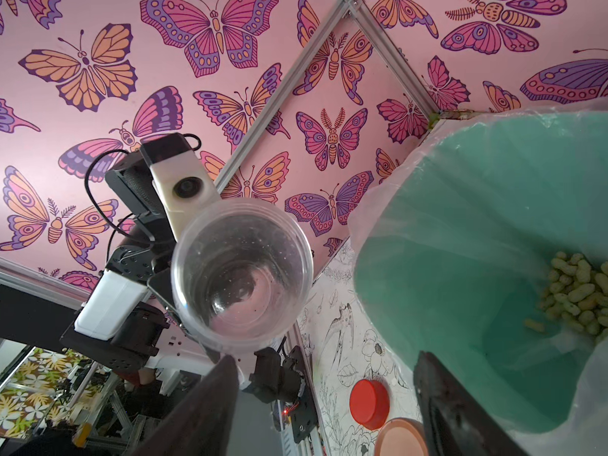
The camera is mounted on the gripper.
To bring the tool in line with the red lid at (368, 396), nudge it right.
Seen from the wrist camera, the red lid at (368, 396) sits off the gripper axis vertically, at 37.1 centimetres down.
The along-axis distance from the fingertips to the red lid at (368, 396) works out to 21.8 centimetres.
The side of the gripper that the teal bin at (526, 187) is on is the right.
